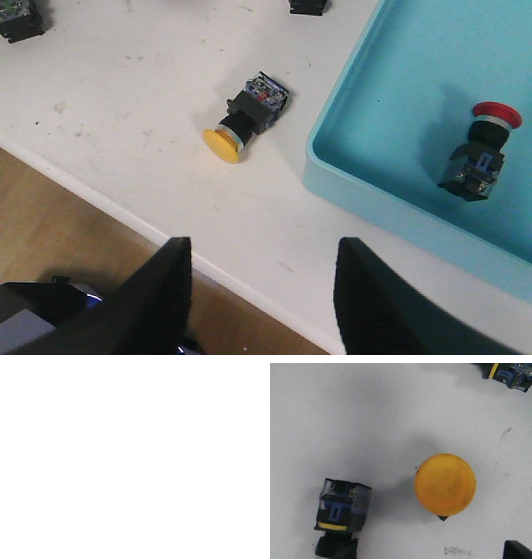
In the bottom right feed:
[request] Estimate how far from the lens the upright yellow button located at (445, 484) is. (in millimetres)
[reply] 153 millimetres
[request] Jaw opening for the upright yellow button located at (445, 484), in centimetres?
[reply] 3.8 centimetres
